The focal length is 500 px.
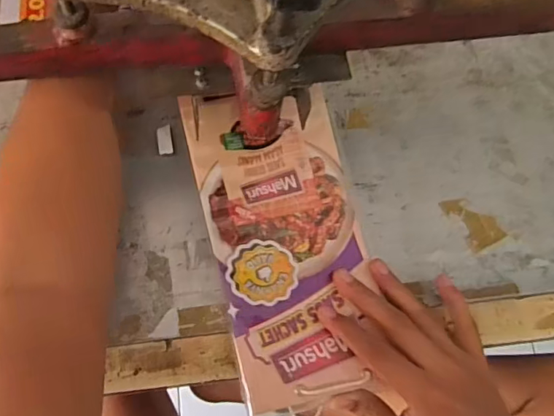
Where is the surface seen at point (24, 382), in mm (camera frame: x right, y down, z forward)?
(-135, 93, 252)

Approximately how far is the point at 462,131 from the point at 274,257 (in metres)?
0.215

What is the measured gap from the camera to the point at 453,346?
38.6 cm

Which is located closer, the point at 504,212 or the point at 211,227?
the point at 211,227

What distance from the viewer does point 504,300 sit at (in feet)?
1.424

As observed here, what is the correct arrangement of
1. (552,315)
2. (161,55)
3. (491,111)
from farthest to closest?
(491,111) > (552,315) > (161,55)

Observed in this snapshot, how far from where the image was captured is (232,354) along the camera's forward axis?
387 millimetres

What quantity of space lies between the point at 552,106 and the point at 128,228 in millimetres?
402

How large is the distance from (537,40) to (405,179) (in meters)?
0.206

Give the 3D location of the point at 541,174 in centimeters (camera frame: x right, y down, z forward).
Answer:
(22.8, -2.9, 47.2)

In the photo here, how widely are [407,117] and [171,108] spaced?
216mm

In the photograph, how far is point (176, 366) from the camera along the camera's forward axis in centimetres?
38.2

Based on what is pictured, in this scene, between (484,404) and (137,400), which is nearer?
(484,404)

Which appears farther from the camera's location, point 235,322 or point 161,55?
point 235,322

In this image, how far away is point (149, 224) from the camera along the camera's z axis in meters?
0.410

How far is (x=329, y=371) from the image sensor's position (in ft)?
1.267

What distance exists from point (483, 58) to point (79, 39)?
1.252 ft

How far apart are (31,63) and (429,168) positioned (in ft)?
1.109

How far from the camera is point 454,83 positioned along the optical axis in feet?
1.652

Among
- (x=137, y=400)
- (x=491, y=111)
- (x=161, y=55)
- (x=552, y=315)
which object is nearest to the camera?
(x=161, y=55)

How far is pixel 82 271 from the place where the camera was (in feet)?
1.013

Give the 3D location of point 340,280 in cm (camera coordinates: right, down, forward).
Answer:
(4.9, 5.8, 40.7)

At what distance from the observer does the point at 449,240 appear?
1.445 ft
